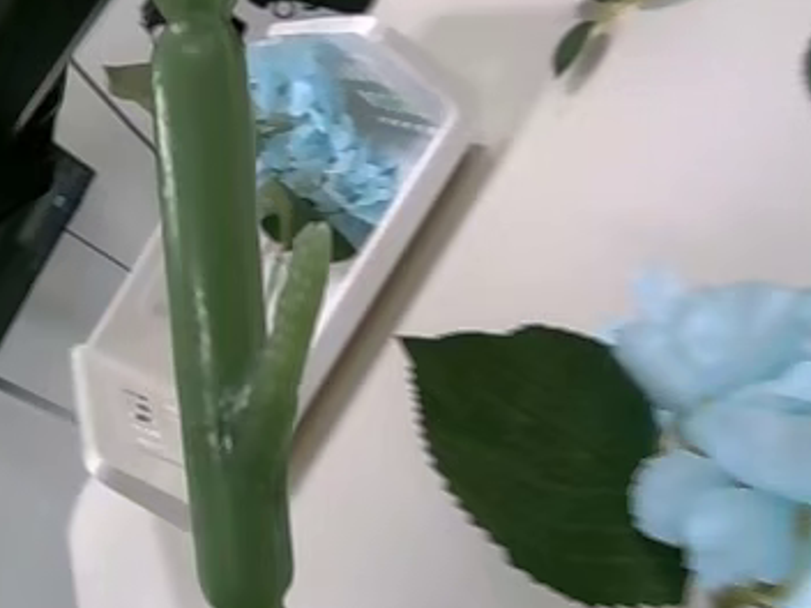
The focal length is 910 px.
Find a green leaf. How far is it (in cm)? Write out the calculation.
Pixel: (551, 447)
Opposite edges: (520, 332), (568, 595)
Span in the image = √((568 − 520)² + (595 − 332)²) = 267 px
Physical span ≈ 8.2 cm
Depth = focal length × physical span / span in the image = 910 × 8.2 / 267 = 27.9 cm
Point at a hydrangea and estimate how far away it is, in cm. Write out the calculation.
Pixel: (754, 401)
Opposite edges: (730, 286), (730, 586)
Span in the image = 586 − 286 = 300 px
Physical span ≈ 8.2 cm
Depth = focal length × physical span / span in the image = 910 × 8.2 / 300 = 24.9 cm
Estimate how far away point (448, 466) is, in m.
0.27
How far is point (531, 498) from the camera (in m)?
0.26
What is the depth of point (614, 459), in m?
0.26
